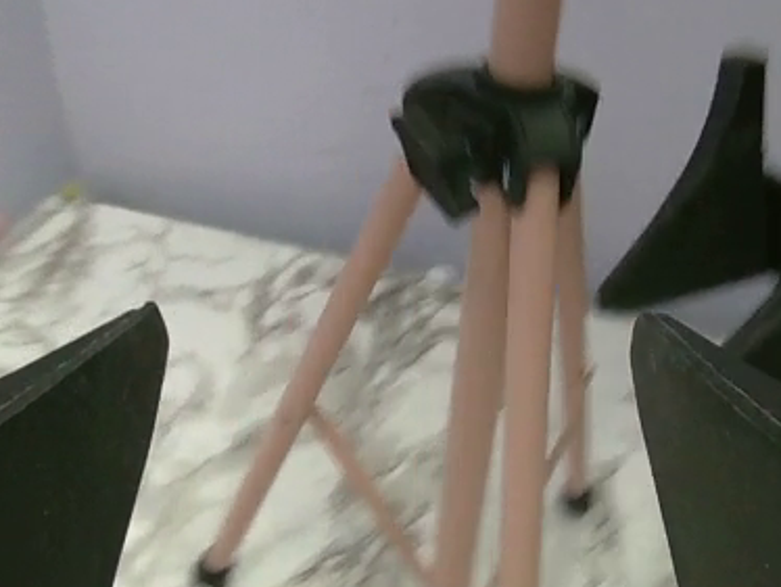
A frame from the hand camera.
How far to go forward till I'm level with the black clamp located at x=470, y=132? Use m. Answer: 0.087 m
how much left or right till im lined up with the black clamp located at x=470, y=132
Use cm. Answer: right 1.7 cm
